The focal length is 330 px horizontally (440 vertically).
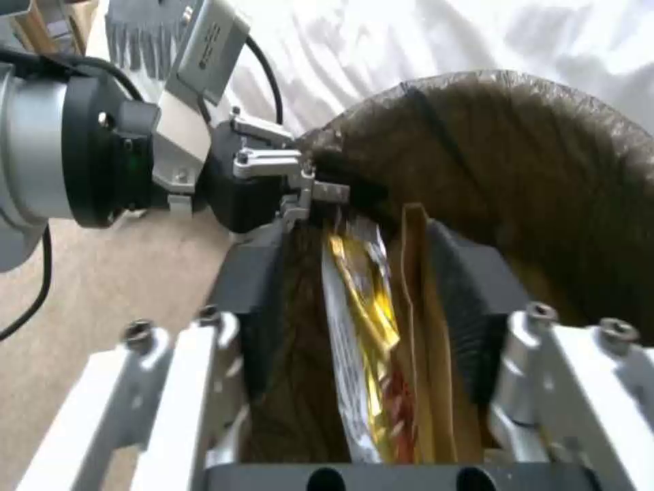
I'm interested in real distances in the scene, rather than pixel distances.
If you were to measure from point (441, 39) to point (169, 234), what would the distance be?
1.025 metres

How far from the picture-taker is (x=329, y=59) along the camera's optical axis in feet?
1.711

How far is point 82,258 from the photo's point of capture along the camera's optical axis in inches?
44.33

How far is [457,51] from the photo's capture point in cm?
38.1

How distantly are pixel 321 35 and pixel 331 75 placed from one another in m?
0.049

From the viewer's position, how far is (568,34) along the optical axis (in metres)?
0.318

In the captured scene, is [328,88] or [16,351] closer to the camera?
[328,88]

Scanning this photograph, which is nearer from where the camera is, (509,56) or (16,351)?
(509,56)

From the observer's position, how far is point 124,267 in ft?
3.490

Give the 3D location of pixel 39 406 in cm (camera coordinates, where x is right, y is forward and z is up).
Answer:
(-69.2, 78.2, -29.2)

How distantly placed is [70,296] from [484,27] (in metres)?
1.206

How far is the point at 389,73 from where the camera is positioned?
0.451 meters

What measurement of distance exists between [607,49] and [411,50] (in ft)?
0.651

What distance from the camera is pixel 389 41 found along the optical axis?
441 millimetres

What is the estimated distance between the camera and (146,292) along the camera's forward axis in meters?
0.981

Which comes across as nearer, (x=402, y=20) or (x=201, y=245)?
(x=402, y=20)

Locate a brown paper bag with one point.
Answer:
(426,340)

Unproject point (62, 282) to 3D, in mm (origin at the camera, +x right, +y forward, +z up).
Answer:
(-862, 1057, -95)
